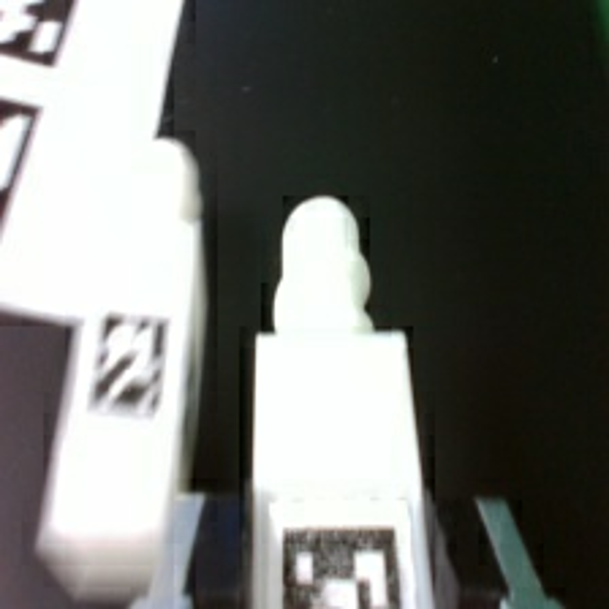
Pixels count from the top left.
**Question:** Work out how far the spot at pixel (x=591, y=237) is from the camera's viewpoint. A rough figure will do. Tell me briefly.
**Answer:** 207 millimetres.

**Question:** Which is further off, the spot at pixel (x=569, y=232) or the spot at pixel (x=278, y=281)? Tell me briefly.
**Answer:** The more distant is the spot at pixel (x=569, y=232).

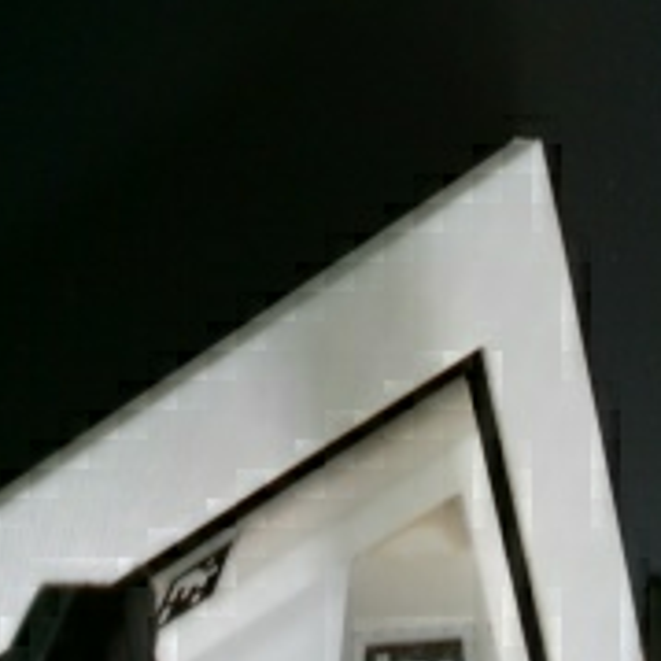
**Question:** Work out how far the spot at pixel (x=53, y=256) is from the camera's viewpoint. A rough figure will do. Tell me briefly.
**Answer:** 168 millimetres.

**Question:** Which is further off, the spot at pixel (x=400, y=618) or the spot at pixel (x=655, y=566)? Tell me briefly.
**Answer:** The more distant is the spot at pixel (x=655, y=566).

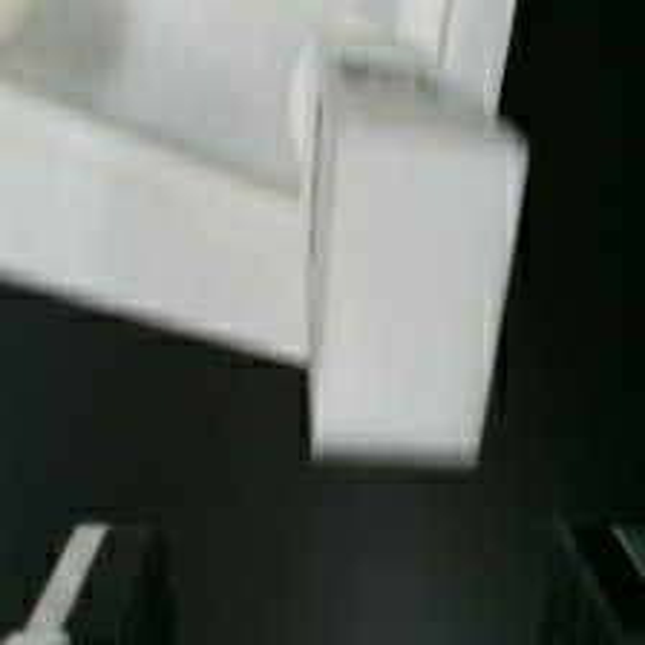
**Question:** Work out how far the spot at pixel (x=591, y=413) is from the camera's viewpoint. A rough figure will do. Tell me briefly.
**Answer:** 221 millimetres.

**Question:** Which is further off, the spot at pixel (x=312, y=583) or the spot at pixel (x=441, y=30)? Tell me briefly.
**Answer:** The more distant is the spot at pixel (x=312, y=583).

